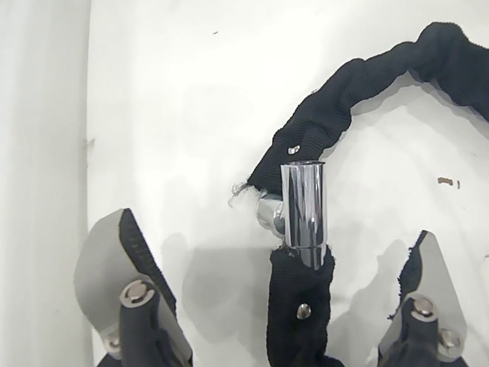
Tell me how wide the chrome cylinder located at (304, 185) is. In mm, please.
17 millimetres
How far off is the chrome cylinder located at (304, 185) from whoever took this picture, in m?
0.109 metres
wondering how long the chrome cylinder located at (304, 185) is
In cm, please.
4.2 centimetres
